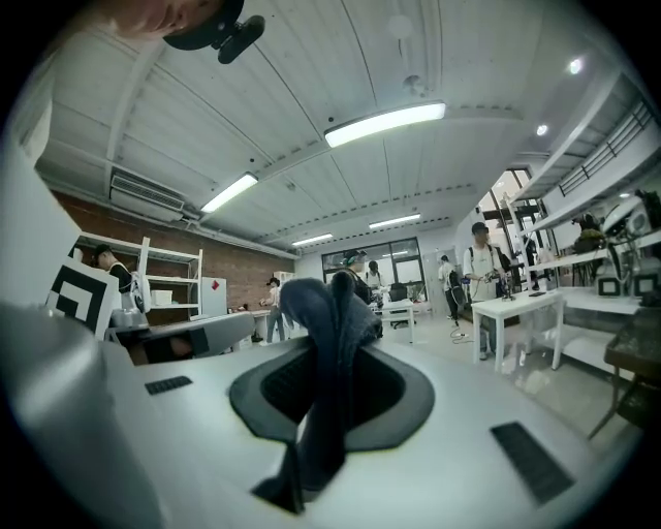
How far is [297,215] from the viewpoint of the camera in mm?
3557

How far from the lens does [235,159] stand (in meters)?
1.711

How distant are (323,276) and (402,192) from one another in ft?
11.884

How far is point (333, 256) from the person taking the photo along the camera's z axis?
5.358m

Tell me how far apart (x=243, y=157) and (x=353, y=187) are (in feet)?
6.207

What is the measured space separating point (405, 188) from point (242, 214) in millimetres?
3533

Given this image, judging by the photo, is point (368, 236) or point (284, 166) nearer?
point (284, 166)

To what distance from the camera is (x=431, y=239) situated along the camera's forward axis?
449.7cm

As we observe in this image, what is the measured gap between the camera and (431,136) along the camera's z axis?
5.184ft

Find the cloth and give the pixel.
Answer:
(333, 305)

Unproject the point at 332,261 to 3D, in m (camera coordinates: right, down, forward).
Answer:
(-0.084, 0.080, 5.347)

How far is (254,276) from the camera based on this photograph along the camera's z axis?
4.259 meters

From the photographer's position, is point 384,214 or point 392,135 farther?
point 384,214

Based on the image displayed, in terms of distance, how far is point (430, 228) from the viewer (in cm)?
448.0

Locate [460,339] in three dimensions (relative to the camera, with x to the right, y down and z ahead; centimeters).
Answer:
(219.3, 139.6, 211.0)

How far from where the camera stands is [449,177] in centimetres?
241.1

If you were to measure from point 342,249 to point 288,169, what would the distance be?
12.113ft

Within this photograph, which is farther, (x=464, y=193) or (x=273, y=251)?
(x=273, y=251)
